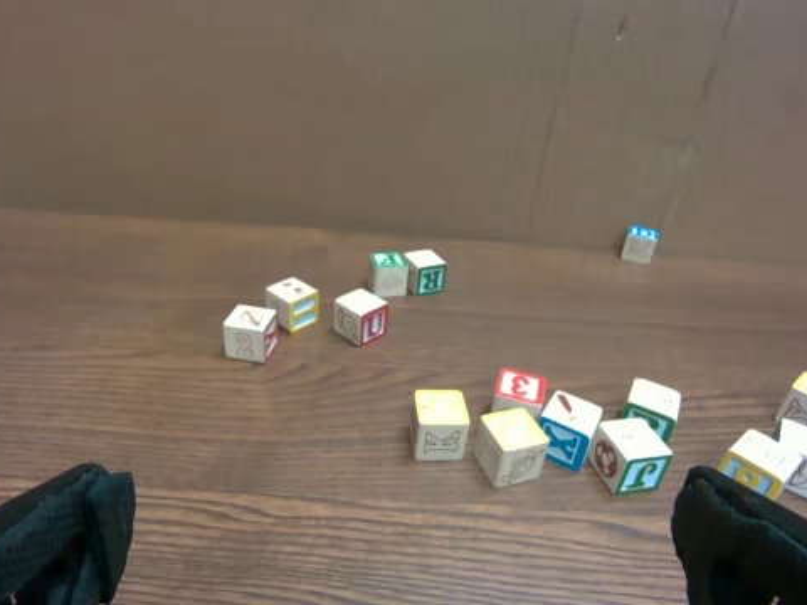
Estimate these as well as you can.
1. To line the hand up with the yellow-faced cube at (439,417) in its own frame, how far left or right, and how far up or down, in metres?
right: 0.033, down: 0.127
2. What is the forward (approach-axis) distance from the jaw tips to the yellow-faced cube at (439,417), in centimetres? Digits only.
18.5
